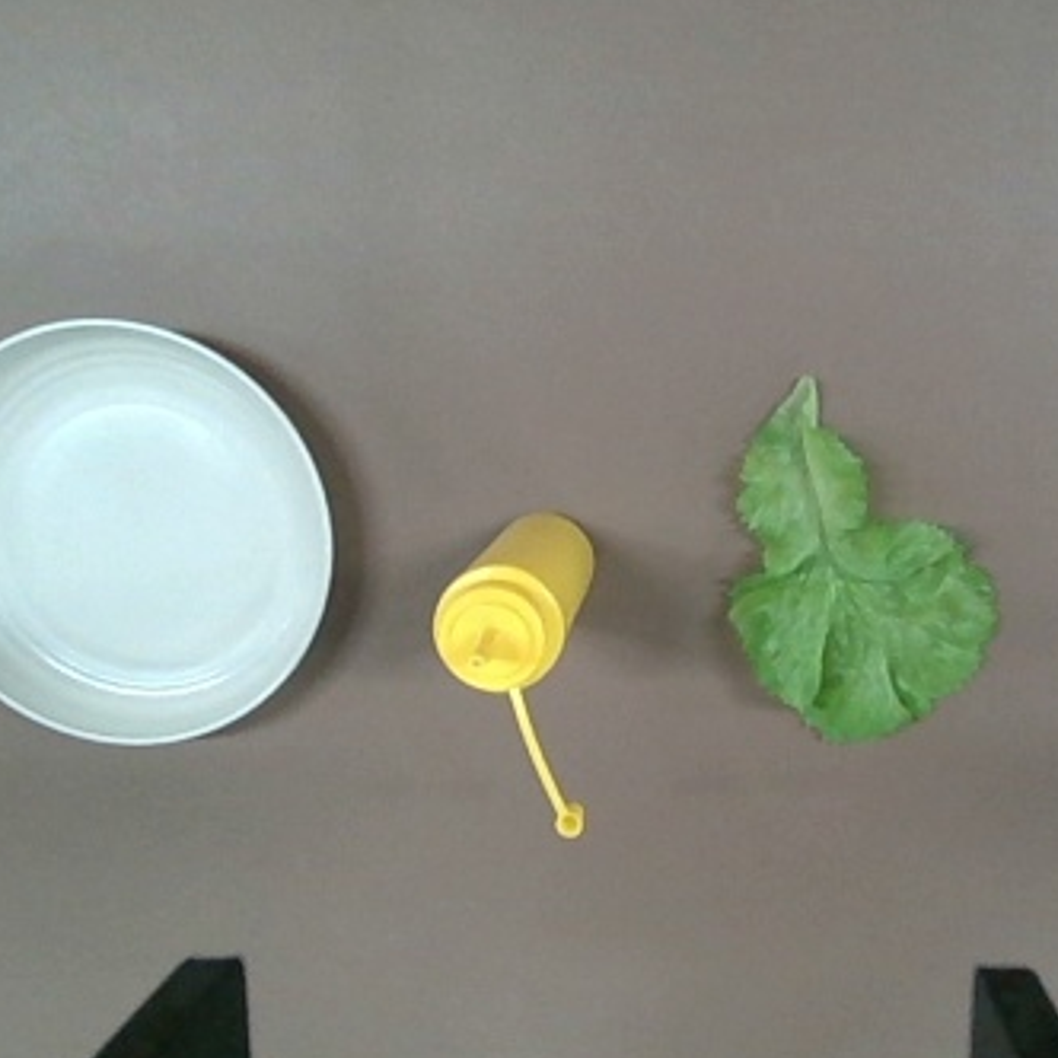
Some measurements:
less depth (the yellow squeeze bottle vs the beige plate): the yellow squeeze bottle
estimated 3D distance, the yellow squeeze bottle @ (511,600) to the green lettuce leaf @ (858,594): 195 millimetres
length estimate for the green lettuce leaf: 144 millimetres
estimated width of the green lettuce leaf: 93 millimetres
